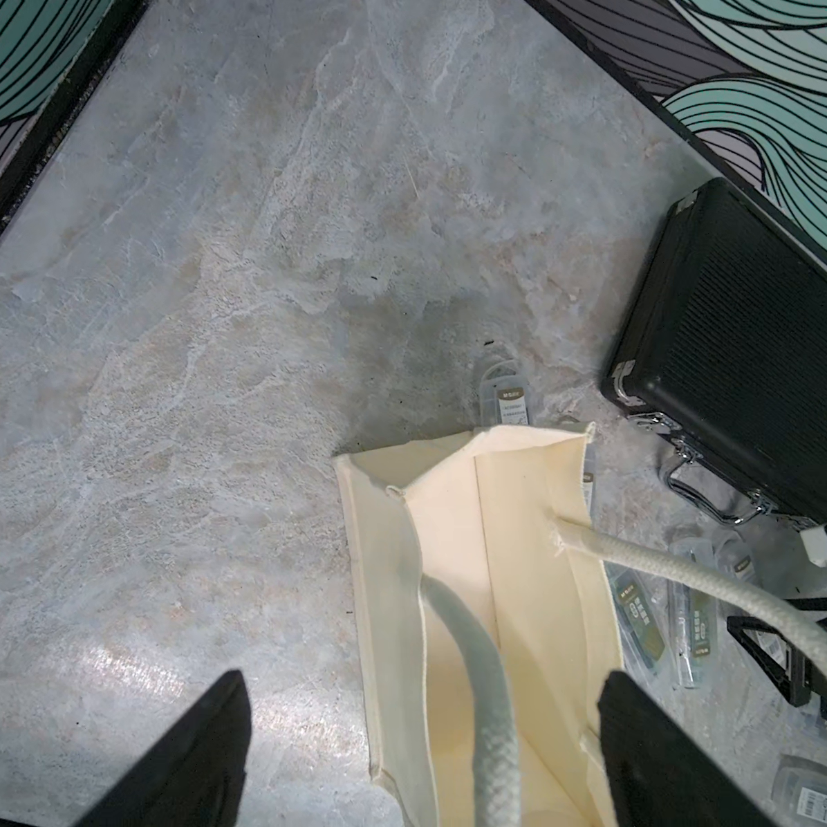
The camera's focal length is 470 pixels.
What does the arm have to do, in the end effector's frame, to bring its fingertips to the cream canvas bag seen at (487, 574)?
Shift 2.1 in to the right, 7.4 in down and 8.9 in forward.
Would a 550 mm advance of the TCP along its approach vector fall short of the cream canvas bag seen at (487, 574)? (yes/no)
no
